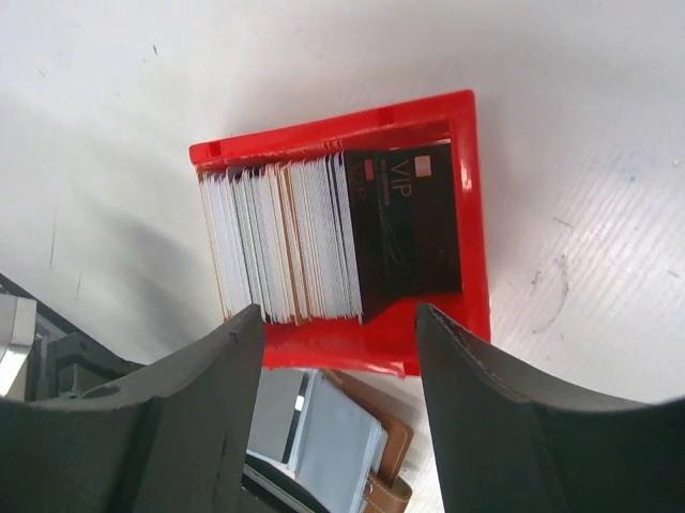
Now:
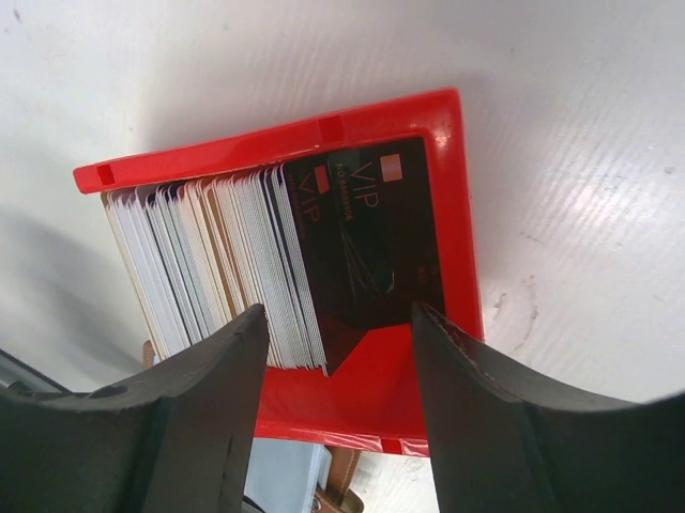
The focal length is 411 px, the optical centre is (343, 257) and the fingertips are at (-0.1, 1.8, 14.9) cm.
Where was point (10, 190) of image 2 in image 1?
[121, 195]
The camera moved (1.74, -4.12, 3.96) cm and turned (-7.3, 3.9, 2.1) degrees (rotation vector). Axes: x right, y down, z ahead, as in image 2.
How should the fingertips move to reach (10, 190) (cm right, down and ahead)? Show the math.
Match in image 1: (121, 195)
Lens distortion: small
Corrected for the turn = (121, 195) rotated by (7.3, -3.9, -2.1) degrees = (73, 146)
Shift in x = 73 − 10 = 63 px
Pixels from centre = 73 − 343 = -270 px
Depth = (focal length × move right − pixels from centre × move ahead) / shift = (411 × 1.74 − (-270) × 3.96) / 63 = (715.14 − (-1069.2)) / 63 = 1784.34 / 63 = 28.3 cm
Right of the camera ≈ -23.2 cm
Down from the camera ≈ -4.6 cm
From the fingertips = (right, down, depth) − fingertips = (-23.2, -4.6, 28.3) − (-0.1, 1.8, 14.9) = (-23.1, -6.4, 13.4) cm
Is that point where the fingertips would close? no
